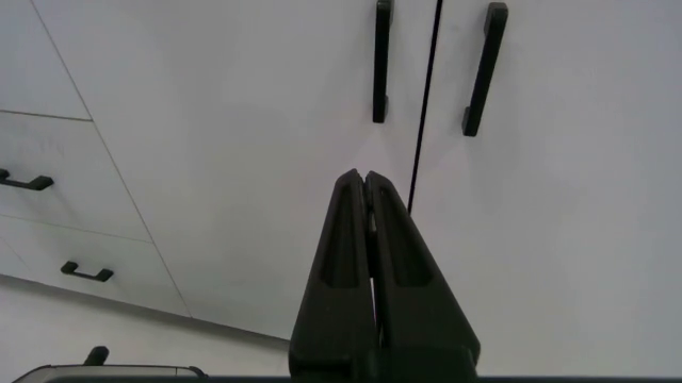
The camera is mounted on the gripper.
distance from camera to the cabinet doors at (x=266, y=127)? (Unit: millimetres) 351 mm
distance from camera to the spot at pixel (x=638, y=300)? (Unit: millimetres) 369 mm
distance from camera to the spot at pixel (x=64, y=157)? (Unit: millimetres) 471 mm
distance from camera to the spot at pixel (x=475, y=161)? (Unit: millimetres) 317 mm
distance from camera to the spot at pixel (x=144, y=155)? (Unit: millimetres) 425 mm
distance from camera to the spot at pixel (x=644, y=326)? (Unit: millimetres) 388 mm
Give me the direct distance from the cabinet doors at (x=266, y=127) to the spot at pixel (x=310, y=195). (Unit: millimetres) 89 mm
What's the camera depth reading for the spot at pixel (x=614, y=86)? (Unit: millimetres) 255 mm
